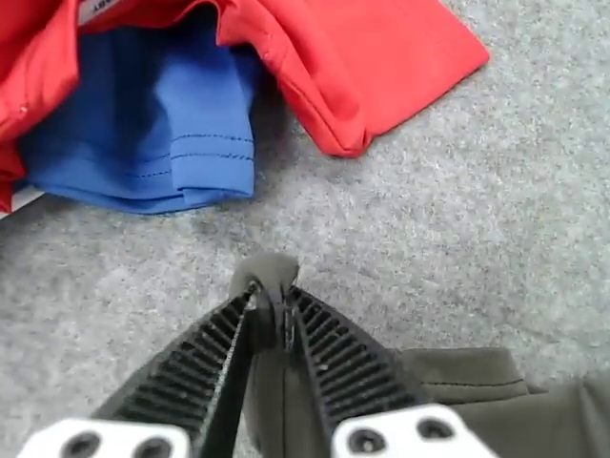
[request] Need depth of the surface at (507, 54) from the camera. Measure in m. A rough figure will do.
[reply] Depth: 0.22 meters.
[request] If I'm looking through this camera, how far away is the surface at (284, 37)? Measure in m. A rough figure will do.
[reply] 0.16 meters from the camera.
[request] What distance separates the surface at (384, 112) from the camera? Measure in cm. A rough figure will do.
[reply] About 20 centimeters from the camera.
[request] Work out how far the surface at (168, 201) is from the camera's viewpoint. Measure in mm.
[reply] 175 millimeters from the camera.
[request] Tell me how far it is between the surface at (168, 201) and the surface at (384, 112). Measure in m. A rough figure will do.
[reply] About 0.10 meters apart.
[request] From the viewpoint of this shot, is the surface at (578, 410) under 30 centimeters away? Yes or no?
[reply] yes
